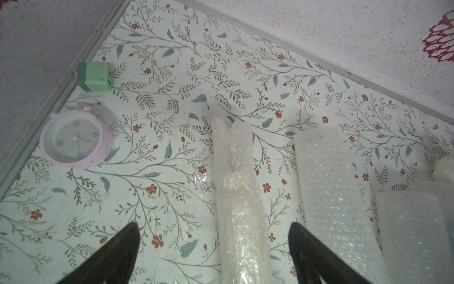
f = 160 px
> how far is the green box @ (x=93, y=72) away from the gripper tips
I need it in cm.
Approx. 32.2 cm
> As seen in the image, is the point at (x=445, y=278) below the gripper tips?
Yes
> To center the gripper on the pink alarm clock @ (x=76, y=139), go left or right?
Left
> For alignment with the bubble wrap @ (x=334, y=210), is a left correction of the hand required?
No
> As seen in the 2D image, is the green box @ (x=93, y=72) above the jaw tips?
Yes
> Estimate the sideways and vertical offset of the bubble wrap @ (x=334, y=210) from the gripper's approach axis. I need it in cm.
Right: 18.1 cm / down: 10.9 cm
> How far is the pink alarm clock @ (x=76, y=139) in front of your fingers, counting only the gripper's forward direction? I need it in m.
Approx. 0.155 m
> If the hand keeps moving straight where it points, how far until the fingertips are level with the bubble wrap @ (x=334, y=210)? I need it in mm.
Approx. 107 mm
